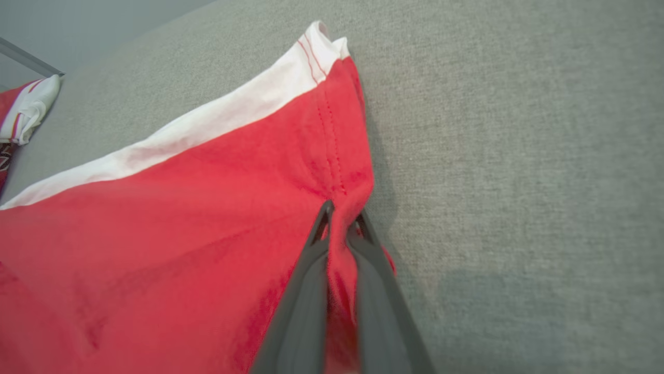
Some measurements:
**Question:** For this image, determine the depth of the point at (93,123). (in inches)
**Answer:** 9.8

**Question:** For this image, determine the depth of the point at (85,102). (in inches)
**Answer:** 11.0

**Question:** For this image, determine the depth of the point at (233,27). (in inches)
**Answer:** 8.7

**Question:** For this image, determine the depth of the point at (166,150). (in inches)
**Answer:** 6.4

**Question:** For this image, determine the depth of the point at (183,107). (in inches)
**Answer:** 7.7

**Question:** For this image, determine the depth of the point at (281,132). (in inches)
**Answer:** 5.2

